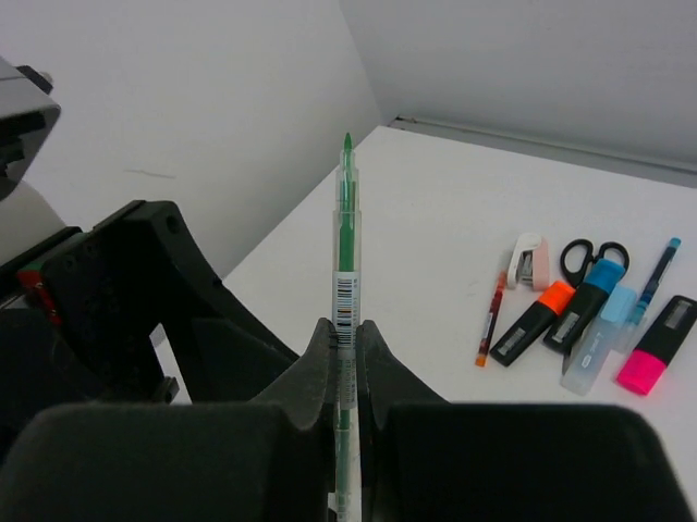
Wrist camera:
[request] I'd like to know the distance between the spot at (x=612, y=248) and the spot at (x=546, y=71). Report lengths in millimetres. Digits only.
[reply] 270
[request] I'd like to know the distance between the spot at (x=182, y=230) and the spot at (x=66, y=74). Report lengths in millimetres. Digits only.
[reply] 505
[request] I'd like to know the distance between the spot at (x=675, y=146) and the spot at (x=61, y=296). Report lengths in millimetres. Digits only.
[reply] 639
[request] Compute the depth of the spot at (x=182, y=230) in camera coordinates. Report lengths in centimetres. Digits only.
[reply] 17.6
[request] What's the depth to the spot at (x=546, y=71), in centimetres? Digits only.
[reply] 56.9
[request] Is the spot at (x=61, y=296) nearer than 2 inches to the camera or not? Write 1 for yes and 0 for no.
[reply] 0
